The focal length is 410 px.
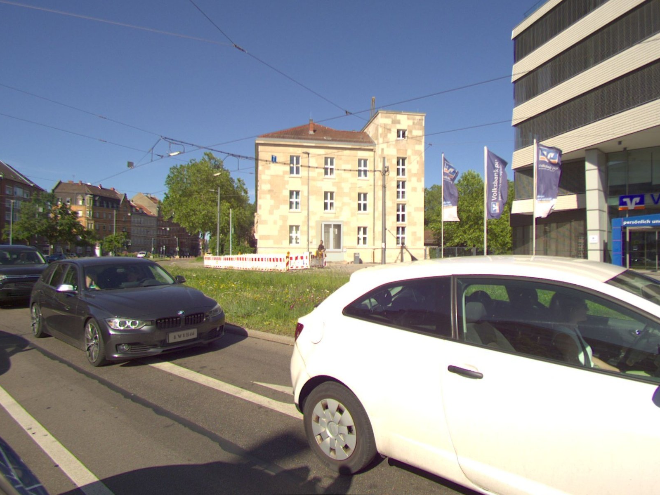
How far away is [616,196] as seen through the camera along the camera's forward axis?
95.8 ft

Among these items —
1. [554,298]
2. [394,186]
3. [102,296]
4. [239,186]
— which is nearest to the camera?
[554,298]

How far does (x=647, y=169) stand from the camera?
2827 cm

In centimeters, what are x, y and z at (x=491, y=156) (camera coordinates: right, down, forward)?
(908, -494, 2318)

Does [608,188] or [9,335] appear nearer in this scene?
[9,335]

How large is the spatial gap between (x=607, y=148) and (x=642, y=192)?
380 cm

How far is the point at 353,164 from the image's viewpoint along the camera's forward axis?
43.3m

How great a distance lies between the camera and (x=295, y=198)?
4274 centimetres

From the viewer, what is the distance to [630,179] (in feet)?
94.7

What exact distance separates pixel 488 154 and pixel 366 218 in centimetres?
2106

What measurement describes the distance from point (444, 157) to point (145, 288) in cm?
2171

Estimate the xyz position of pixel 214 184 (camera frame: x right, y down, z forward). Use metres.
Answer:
(-17.89, -9.51, 63.60)

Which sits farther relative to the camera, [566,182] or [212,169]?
[212,169]

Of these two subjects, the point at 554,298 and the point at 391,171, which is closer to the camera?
the point at 554,298

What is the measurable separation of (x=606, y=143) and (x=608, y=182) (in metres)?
3.82

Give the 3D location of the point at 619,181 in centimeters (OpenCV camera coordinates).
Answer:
(2048, -454, 2932)

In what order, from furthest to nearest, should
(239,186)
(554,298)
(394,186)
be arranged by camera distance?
(239,186)
(394,186)
(554,298)

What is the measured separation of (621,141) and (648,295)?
31.0 metres

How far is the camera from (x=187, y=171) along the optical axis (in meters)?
67.8

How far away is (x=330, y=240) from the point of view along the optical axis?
4310 cm

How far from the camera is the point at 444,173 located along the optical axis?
24.7 meters

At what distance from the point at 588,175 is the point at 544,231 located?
769 cm

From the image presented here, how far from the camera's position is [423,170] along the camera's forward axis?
142 ft
